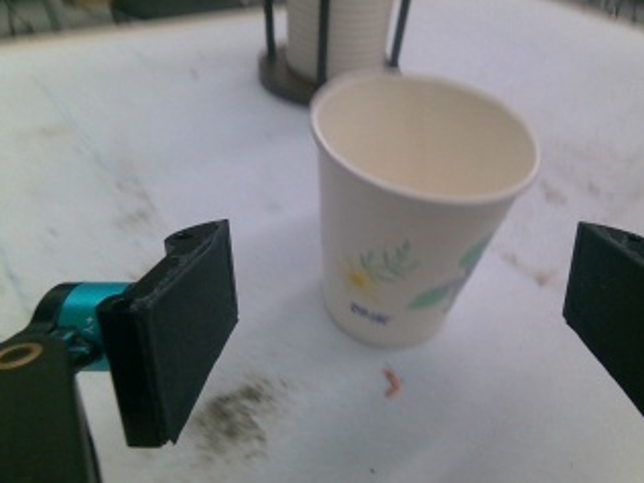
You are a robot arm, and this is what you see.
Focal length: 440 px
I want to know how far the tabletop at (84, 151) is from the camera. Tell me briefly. The camera is 253 mm from the tabletop at (84, 151).
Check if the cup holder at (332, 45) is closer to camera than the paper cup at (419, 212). no
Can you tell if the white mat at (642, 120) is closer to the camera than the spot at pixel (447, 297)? no
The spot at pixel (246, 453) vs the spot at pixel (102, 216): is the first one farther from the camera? no
